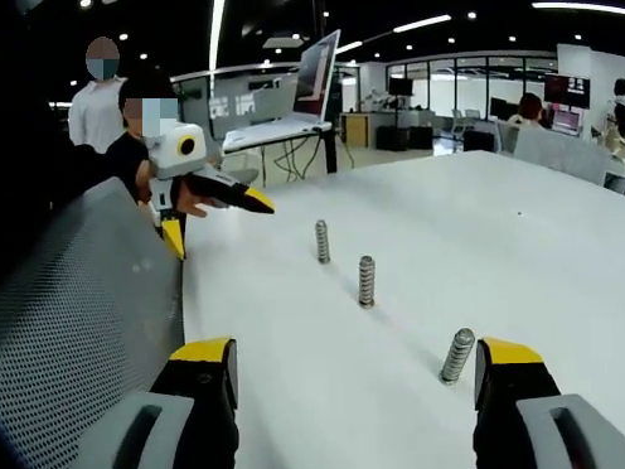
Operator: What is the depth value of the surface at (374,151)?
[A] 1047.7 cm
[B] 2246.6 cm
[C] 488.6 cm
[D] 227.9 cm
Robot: [C]
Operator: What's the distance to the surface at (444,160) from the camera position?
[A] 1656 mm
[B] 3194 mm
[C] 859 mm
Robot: [C]
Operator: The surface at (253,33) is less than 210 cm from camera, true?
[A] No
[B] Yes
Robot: [A]
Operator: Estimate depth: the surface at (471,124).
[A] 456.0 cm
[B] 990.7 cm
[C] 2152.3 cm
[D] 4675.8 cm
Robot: [A]
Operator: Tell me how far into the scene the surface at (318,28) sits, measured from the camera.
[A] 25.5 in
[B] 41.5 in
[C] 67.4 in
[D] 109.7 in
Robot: [A]
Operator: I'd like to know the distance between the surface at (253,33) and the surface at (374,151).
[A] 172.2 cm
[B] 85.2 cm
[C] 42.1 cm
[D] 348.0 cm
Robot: [D]
